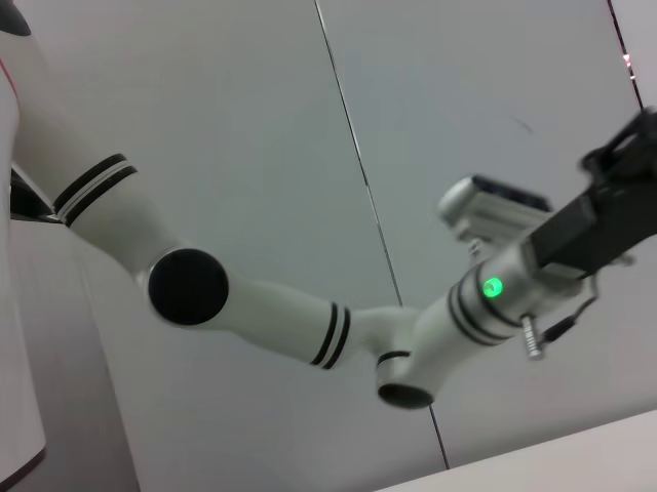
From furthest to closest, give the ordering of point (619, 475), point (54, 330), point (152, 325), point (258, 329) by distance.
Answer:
point (54, 330)
point (152, 325)
point (619, 475)
point (258, 329)

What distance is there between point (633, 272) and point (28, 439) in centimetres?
80.4

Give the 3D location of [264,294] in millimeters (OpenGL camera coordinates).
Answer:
(-60, -40, -523)

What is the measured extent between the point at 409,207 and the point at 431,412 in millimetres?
286

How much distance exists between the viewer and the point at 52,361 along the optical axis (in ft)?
7.599

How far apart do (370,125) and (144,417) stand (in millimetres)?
501

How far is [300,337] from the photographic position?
1.732 feet

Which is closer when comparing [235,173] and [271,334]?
[271,334]

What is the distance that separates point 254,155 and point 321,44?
18.2 cm

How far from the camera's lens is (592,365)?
34.27 inches

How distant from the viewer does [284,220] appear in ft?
2.823

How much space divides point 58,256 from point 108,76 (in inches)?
67.29

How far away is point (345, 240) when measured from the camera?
864 millimetres

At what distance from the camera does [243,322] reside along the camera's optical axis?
1.695 ft

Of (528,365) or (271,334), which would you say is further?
(528,365)

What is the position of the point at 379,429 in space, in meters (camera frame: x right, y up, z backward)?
(0.060, -0.249, -0.848)

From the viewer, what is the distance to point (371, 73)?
0.875m

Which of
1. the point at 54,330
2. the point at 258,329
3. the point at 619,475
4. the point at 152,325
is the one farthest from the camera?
the point at 54,330

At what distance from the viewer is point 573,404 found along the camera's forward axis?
2.846ft

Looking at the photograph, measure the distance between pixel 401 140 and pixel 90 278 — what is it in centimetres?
46.3

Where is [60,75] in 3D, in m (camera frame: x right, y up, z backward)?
(-0.375, 0.235, -0.856)

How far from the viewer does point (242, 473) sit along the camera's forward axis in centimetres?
83.4
